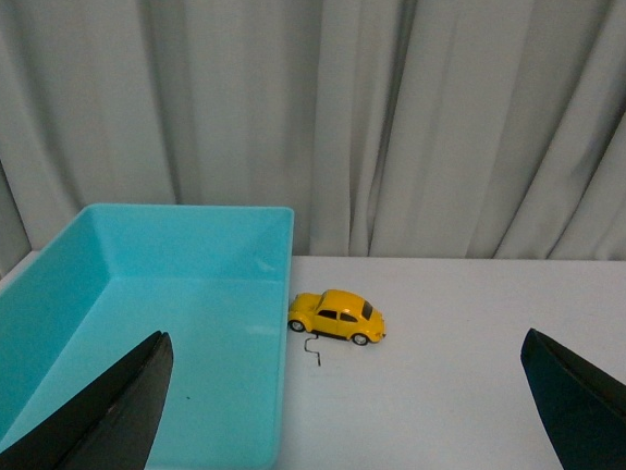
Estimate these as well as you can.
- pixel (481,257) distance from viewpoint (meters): 0.625
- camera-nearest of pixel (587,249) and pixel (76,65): pixel (76,65)
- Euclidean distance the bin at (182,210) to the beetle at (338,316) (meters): 0.217
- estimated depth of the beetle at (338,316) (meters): 0.457
